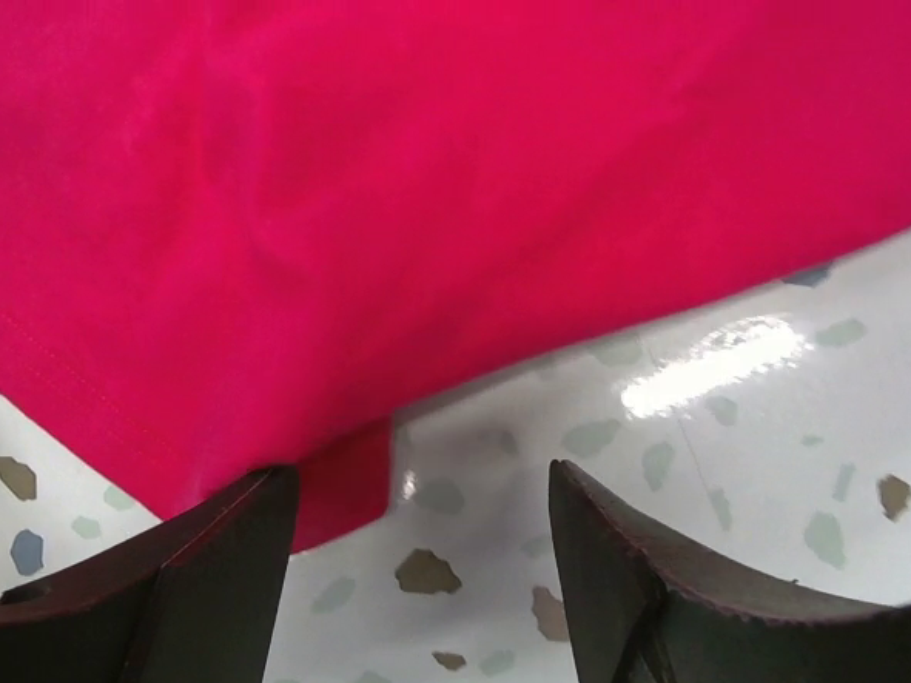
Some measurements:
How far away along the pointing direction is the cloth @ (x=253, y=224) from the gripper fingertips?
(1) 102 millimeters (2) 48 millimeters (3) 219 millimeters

2

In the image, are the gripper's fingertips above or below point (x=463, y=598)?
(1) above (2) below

1

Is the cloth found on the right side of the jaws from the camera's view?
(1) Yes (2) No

2

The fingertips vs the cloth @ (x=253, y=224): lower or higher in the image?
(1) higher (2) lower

2

